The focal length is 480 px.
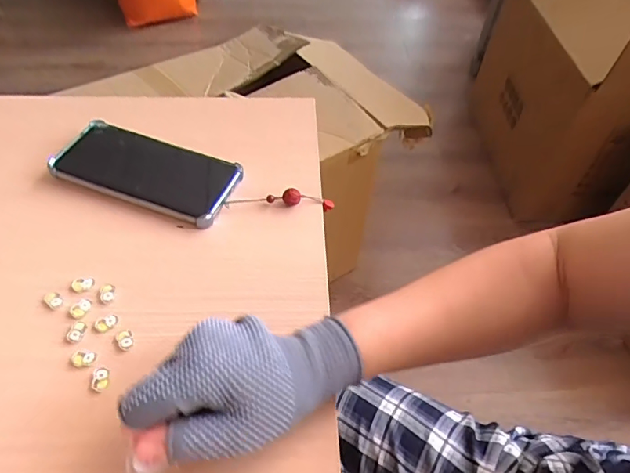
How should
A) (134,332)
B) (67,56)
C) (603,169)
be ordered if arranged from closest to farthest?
(134,332)
(603,169)
(67,56)

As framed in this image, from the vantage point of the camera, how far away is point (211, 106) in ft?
1.667

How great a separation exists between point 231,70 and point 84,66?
3.499 feet

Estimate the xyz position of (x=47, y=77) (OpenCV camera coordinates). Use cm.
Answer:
(-98.8, -58.9, 175.7)

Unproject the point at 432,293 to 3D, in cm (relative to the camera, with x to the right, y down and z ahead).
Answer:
(8.5, 4.1, 34.8)

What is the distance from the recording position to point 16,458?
1.002 ft

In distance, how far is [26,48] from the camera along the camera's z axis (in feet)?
5.951

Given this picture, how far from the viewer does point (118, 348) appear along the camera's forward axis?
34.8 cm

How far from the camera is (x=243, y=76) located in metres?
0.963

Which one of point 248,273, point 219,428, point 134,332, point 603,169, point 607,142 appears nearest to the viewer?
point 219,428

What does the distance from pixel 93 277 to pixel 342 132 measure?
0.629 meters

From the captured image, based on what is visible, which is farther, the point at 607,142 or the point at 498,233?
the point at 498,233

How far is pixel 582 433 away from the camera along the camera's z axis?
3.414 feet

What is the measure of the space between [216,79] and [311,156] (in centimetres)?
57.5

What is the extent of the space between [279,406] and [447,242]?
51.07 inches

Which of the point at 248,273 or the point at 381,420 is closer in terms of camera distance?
the point at 248,273

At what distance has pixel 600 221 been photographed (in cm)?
35.0

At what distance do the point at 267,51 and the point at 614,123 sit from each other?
2.660 feet

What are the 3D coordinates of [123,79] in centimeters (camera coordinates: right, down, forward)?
(-39.8, -32.6, 98.8)

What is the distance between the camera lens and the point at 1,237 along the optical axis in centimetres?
40.8

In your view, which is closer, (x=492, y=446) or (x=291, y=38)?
(x=492, y=446)

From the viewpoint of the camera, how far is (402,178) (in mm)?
1422

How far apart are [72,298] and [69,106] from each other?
0.260 meters
